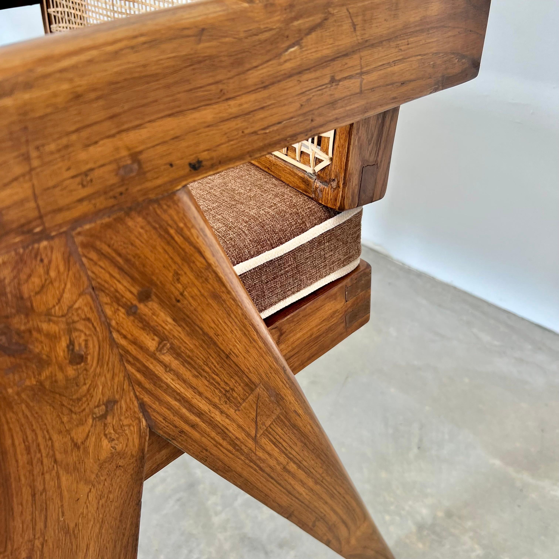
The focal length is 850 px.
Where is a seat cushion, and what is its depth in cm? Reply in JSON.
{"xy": [278, 235], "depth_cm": 94.0}
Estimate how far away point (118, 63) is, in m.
0.618
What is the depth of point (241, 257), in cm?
90.4
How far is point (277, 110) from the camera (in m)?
0.702
